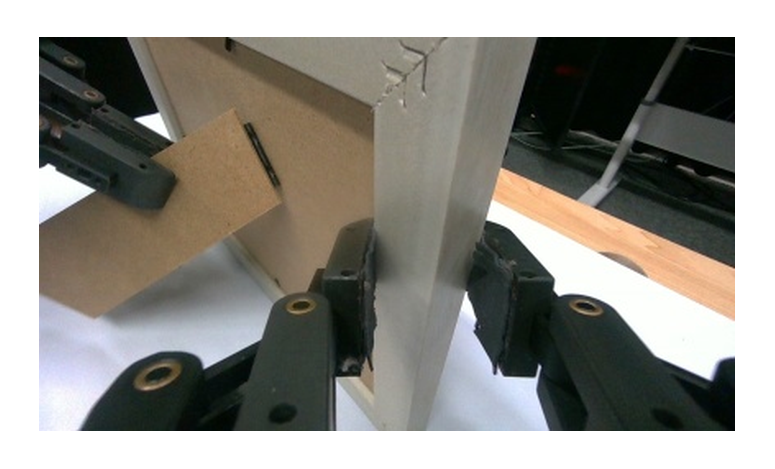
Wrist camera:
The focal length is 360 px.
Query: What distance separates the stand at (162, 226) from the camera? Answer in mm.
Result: Somewhere near 193 mm.
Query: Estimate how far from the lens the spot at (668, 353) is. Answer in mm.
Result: It's about 237 mm away.
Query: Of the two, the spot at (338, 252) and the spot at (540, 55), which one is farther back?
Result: My answer is the spot at (540, 55).
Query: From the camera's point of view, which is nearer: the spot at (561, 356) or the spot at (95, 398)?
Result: That's the spot at (561, 356).
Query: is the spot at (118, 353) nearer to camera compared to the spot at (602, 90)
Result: yes
